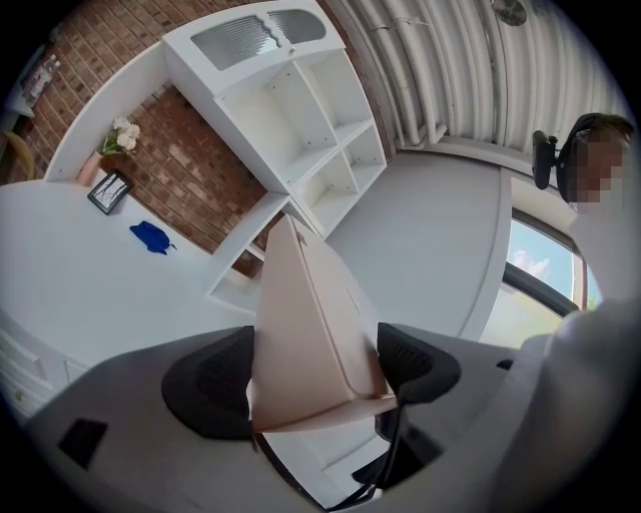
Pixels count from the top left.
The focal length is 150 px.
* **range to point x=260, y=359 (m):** 0.083
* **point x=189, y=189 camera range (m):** 0.517
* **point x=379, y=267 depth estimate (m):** 0.850
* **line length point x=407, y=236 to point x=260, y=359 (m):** 0.985
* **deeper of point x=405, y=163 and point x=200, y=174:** point x=405, y=163
